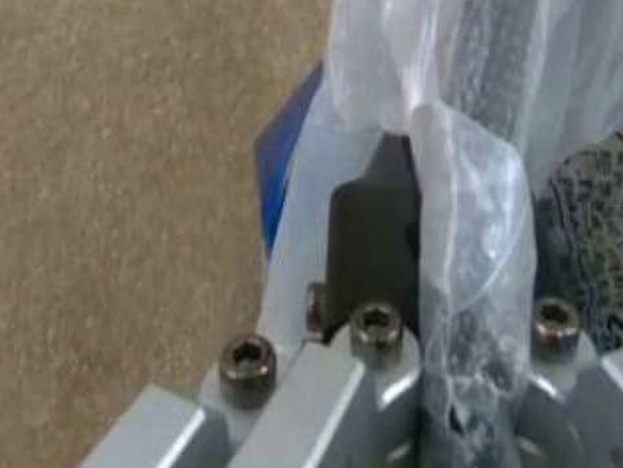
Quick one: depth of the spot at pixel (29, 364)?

0.347 metres from the camera.

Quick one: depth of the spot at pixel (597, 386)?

0.088 metres from the camera.

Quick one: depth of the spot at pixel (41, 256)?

0.361 metres from the camera.

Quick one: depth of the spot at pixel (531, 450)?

0.098 metres from the camera.

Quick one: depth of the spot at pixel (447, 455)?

0.097 metres from the camera.

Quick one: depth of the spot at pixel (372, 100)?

0.138 metres from the camera.

